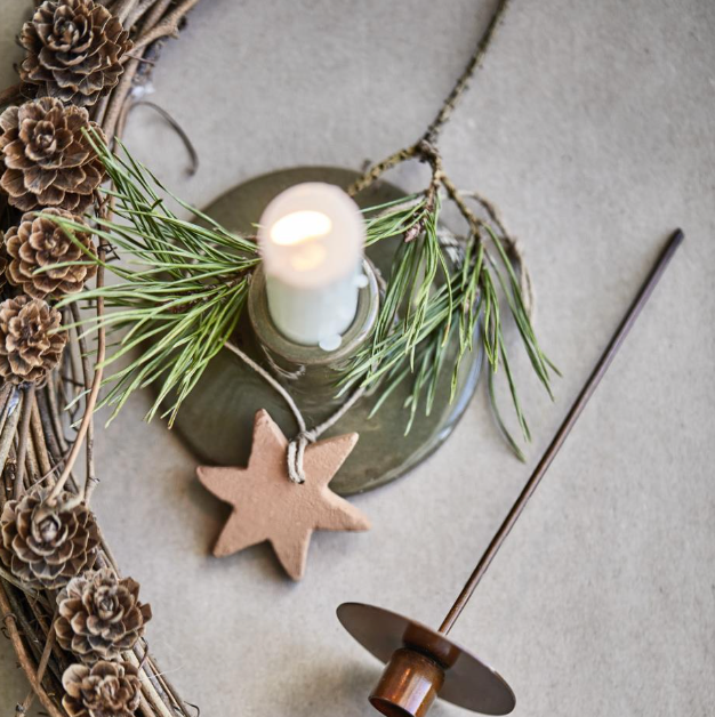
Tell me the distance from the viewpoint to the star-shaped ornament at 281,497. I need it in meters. I'd say 0.394 meters.
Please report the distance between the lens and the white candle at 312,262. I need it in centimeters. 31.0 centimeters from the camera.
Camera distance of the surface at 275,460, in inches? I'd say 15.5 inches.
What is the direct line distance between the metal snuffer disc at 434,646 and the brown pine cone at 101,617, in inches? It comes to 3.6 inches.
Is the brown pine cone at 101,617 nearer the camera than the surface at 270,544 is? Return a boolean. true
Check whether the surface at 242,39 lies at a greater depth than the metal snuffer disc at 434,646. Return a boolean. true
